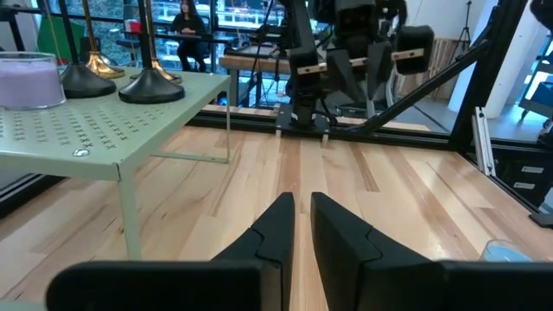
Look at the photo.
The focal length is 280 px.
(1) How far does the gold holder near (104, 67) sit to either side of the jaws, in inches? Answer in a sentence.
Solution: The lateral shift required before the jaws line up with the gold holder near (104, 67) is 9.7 inches to the left.
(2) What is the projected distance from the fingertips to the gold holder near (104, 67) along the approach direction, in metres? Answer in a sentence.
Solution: Counting only the direction the gripper points, the gold holder near (104, 67) is ahead of the jaw tips by 0.300 metres.
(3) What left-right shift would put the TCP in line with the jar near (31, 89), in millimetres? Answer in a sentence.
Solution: I need to move sideways to line up with the jar near (31, 89), and the move is 224 millimetres to the left.
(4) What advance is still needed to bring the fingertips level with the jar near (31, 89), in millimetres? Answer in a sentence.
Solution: Depth-wise, along the approach, the jar near (31, 89) lies in front of the fingers by 148 millimetres.
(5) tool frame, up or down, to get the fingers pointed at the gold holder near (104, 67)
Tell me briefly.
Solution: It's up.
